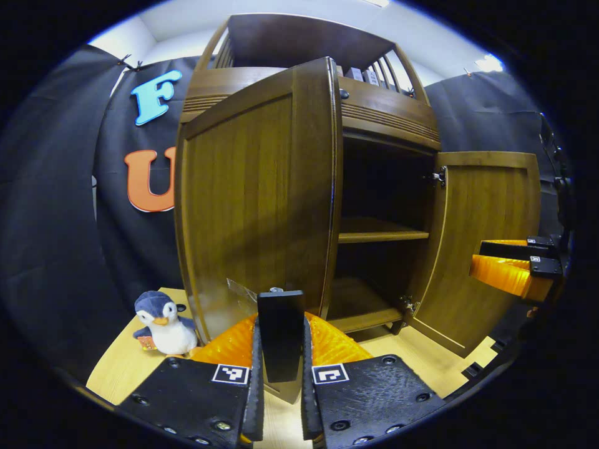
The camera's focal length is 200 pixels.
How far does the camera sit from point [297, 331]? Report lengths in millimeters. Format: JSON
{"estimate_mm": 110}
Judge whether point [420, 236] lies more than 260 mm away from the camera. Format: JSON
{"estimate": true}
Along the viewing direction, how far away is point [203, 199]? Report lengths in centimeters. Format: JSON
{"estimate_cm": 23.9}
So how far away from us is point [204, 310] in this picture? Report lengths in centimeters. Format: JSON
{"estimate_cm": 31.7}
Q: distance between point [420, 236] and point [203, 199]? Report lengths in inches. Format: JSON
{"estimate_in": 17.1}
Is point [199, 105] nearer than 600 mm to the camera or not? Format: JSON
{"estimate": true}
